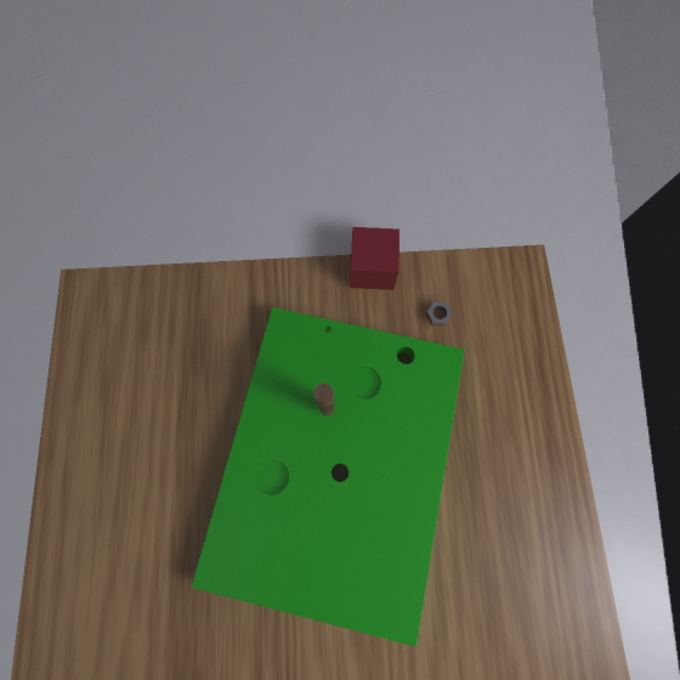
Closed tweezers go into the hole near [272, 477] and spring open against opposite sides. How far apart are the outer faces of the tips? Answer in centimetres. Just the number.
2.2
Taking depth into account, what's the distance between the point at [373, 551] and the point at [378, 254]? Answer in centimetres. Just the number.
19.4
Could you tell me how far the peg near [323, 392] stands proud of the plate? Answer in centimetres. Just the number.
6.1
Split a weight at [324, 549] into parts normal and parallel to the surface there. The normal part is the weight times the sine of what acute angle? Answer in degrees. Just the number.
90
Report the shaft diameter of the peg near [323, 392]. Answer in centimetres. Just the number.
1.1
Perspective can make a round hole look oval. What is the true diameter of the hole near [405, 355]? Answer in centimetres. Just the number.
1.3
